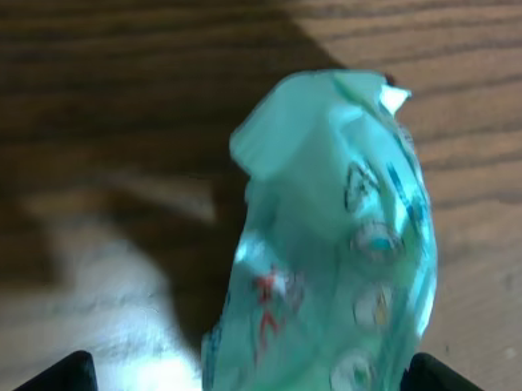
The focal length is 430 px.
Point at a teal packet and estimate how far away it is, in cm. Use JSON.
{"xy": [310, 343], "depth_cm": 10.1}
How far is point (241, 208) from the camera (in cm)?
12.6
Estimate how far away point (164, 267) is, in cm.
12.2
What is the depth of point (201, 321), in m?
0.13
